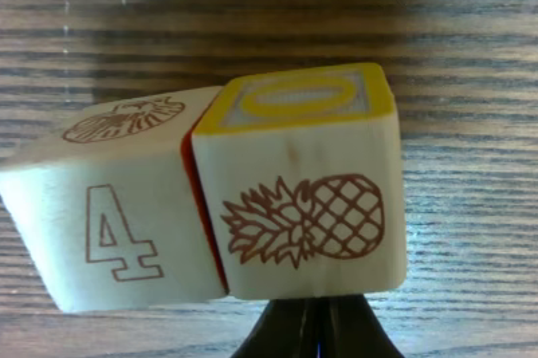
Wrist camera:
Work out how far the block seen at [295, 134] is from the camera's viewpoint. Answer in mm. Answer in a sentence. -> In camera coordinates, the block seen at [295, 134] has a depth of 60 mm.
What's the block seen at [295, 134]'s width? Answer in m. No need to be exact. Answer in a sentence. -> The true width of the block seen at [295, 134] is 0.03 m.
